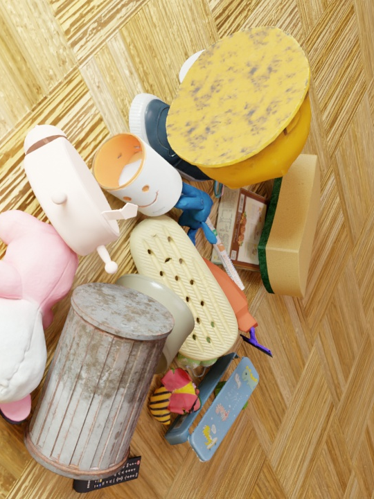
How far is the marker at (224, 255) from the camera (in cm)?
110.7
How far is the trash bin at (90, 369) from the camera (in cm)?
75.6
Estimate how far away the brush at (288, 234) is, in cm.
127.0
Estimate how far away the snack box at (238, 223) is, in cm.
119.6
